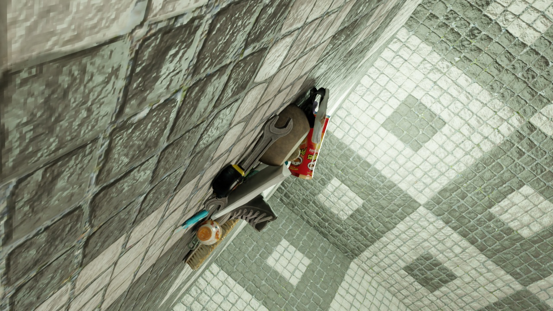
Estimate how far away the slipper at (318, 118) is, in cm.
104.6
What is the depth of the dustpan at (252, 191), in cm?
101.1
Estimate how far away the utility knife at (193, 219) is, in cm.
84.6
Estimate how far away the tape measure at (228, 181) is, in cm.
78.7
